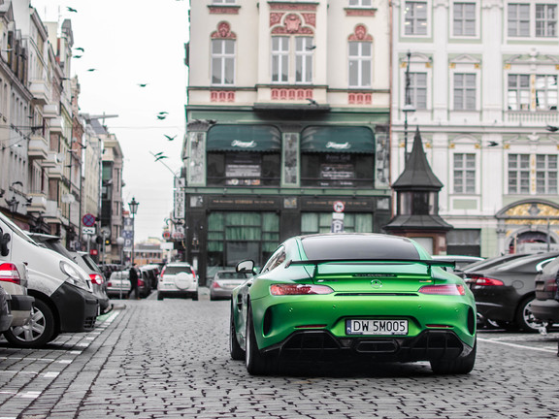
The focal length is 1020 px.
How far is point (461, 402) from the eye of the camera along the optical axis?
26.1 feet

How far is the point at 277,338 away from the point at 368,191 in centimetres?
4088

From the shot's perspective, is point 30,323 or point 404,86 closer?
point 30,323

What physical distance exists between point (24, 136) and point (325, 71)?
18.6 metres

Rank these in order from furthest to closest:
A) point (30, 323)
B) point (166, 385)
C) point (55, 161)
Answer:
point (55, 161)
point (30, 323)
point (166, 385)

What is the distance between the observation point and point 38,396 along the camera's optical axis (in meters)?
8.45

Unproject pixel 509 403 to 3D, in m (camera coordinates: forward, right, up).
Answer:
(7.88, 1.77, -1.50)

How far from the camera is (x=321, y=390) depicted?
28.5ft

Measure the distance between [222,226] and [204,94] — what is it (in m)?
6.49

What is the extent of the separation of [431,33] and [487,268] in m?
32.4

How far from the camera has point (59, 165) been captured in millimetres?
74373

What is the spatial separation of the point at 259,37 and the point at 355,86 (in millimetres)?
5332

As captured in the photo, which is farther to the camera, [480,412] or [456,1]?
[456,1]

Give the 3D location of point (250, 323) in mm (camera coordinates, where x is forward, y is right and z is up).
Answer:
(9892, -276, -1101)

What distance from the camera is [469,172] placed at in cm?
5081

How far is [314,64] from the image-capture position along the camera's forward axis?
49.8 metres

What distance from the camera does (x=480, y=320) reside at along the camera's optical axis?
18.7 m

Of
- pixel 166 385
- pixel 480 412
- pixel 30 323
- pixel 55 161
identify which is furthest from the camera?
pixel 55 161

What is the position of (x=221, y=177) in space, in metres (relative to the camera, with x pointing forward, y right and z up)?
(49.48, -2.79, 1.57)

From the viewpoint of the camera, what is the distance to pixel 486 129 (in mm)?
50649

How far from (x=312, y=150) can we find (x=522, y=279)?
102 ft

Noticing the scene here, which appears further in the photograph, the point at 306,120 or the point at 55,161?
the point at 55,161

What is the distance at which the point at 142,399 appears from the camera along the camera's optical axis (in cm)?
825
